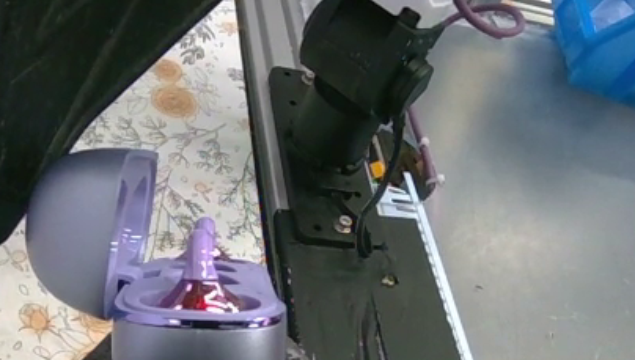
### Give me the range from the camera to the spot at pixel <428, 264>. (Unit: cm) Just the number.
52.9

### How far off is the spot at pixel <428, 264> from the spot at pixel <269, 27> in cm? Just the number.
29.9

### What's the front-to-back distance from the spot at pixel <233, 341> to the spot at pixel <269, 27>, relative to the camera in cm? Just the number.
59.9

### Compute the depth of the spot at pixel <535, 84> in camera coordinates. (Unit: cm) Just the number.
79.1

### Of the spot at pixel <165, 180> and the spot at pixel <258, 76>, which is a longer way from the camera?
spot at pixel <258, 76>

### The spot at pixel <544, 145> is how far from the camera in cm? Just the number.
71.0

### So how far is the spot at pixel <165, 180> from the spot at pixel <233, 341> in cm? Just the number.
42.0

